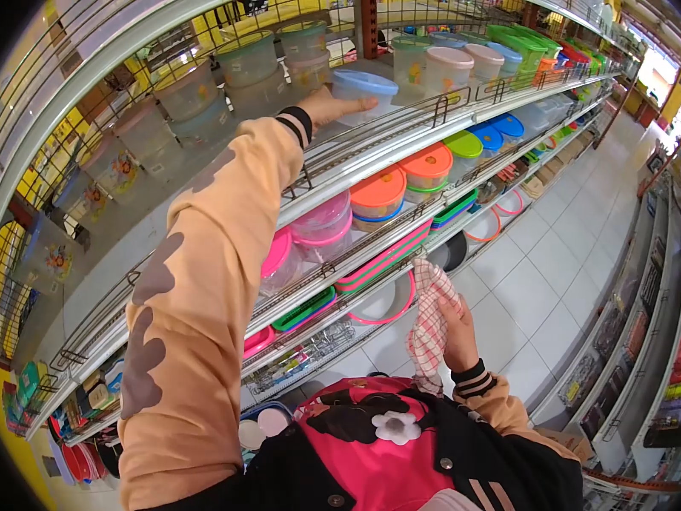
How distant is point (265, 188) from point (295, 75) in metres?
0.418

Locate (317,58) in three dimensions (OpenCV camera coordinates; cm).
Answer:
(-5.9, -42.4, 44.4)

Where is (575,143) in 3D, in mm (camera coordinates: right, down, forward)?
(2211, -1082, 1543)

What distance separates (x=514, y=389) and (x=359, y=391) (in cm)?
139.5

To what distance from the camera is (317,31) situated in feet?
1.284

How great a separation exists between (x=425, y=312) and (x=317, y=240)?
0.883ft

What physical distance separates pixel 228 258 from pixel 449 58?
0.454 m

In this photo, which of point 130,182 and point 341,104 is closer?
point 341,104

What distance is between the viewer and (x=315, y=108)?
28.1 cm

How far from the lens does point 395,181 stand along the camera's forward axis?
579mm

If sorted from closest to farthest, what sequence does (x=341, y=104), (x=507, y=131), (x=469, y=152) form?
1. (x=341, y=104)
2. (x=469, y=152)
3. (x=507, y=131)

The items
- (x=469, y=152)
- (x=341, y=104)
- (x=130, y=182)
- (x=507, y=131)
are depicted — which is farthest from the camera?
(x=507, y=131)

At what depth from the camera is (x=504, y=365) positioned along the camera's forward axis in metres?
1.209

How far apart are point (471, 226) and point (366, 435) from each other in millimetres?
1374

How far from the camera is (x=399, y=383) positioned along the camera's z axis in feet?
1.415

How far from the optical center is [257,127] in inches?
8.74

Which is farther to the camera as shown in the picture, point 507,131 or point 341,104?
point 507,131

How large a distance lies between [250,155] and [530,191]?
1.919 meters

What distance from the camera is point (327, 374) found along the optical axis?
1.307m

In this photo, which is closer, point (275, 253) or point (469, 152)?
point (275, 253)

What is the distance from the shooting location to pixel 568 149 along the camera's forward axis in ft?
5.060

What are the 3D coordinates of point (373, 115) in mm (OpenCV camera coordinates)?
(46, -207, 346)

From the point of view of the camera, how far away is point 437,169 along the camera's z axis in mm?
598
